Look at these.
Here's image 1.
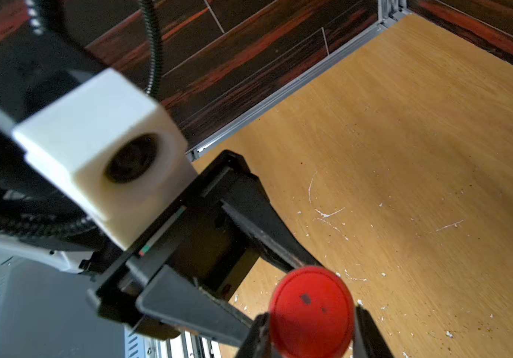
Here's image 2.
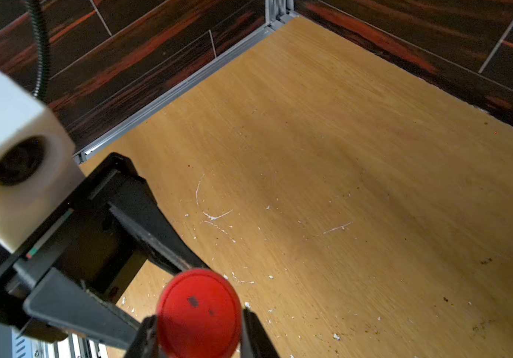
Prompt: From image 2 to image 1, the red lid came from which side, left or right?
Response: left

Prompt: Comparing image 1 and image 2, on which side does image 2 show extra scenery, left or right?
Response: right

